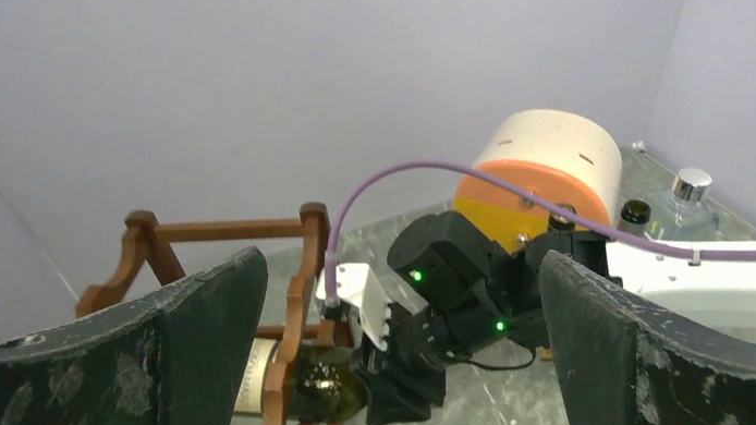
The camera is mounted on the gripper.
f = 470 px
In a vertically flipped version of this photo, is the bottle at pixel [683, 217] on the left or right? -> Right.
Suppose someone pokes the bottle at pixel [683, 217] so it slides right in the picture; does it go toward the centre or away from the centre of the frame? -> Away from the centre.
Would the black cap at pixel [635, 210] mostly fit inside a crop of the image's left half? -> No.
